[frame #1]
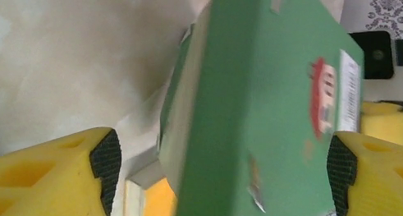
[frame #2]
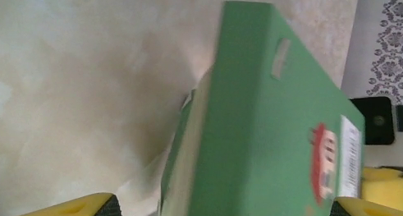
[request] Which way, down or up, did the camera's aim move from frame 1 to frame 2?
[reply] Up.
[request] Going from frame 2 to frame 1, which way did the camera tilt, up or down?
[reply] Down.
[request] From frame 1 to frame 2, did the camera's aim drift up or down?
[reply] Up.
